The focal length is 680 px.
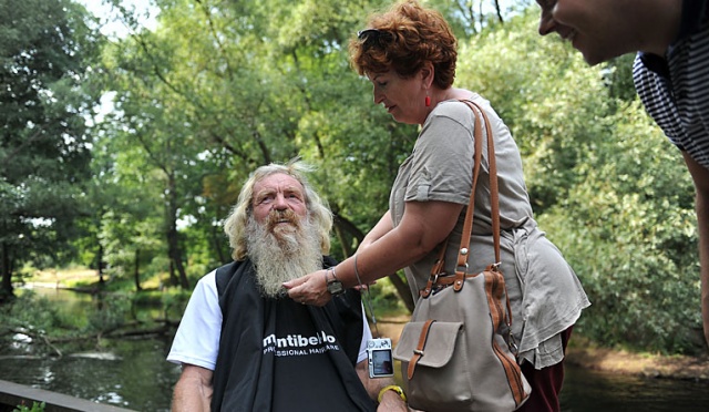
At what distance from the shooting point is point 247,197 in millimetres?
3043

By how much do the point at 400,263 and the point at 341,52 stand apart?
50.6 ft

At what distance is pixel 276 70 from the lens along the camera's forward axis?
1605cm

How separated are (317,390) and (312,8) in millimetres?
14619

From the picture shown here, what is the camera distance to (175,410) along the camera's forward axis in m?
2.45

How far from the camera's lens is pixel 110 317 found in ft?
50.0

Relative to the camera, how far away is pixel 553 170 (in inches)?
477

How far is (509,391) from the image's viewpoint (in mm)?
1693

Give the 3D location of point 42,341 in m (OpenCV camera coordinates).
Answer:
(-5.77, 2.51, 12.59)

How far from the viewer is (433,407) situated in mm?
1771

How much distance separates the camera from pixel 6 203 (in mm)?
12352

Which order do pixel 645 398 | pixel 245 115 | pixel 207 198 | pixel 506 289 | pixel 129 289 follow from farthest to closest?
pixel 129 289 → pixel 207 198 → pixel 245 115 → pixel 645 398 → pixel 506 289

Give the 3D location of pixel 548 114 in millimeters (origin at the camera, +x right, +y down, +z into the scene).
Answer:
(3403, -1600, 11906)

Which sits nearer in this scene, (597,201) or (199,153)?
(597,201)

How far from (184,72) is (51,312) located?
21.7 ft

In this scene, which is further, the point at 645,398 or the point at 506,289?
the point at 645,398

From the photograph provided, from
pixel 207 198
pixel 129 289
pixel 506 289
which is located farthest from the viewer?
pixel 129 289

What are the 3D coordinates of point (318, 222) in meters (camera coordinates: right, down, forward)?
(-0.16, 0.07, 3.06)

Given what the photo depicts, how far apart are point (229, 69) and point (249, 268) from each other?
49.1 ft

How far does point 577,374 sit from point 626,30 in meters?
12.7

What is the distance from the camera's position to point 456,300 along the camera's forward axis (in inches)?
69.8

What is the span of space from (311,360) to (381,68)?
3.87 ft

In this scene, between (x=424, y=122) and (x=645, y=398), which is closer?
(x=424, y=122)
